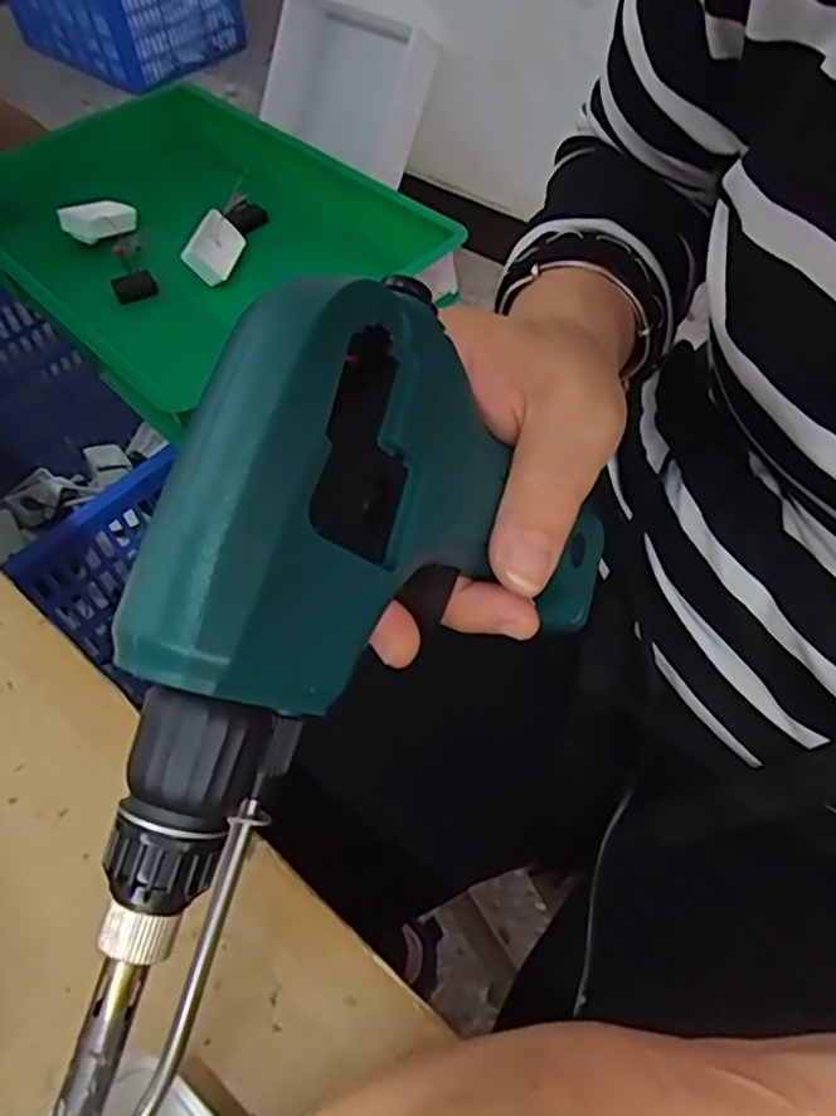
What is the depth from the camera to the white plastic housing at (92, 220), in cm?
95.8
